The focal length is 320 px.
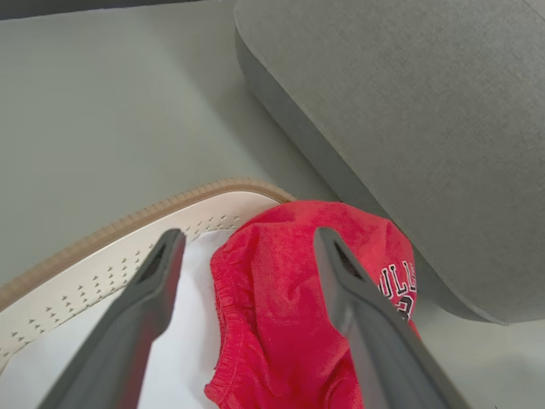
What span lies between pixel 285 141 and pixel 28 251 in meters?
0.385

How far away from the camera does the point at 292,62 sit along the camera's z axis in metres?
0.402

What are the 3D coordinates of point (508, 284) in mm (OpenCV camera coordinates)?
(243, 83, 342)

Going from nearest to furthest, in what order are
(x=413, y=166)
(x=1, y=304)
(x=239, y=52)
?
1. (x=1, y=304)
2. (x=413, y=166)
3. (x=239, y=52)

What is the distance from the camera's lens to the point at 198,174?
435 millimetres

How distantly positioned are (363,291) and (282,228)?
0.578 feet

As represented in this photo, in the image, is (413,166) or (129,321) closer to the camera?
(129,321)

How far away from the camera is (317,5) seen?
352mm

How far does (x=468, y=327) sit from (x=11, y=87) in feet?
2.457

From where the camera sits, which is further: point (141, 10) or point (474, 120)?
point (141, 10)

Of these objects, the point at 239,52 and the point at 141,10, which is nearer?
the point at 239,52

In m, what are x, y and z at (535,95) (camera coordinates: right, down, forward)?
(0.216, -0.090, 0.276)

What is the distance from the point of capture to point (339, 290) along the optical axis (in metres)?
0.083

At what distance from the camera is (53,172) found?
1.152 feet

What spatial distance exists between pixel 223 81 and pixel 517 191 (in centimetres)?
43.9

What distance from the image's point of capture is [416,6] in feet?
0.985

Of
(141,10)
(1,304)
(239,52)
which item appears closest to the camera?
(1,304)

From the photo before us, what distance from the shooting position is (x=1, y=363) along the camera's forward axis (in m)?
0.194

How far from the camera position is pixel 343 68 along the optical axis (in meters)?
0.360

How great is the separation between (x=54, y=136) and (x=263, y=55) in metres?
0.287

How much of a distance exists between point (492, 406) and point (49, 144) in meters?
0.702

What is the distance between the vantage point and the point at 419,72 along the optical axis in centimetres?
31.5

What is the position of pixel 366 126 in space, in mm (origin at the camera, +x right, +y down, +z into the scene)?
(105, -87, 371)
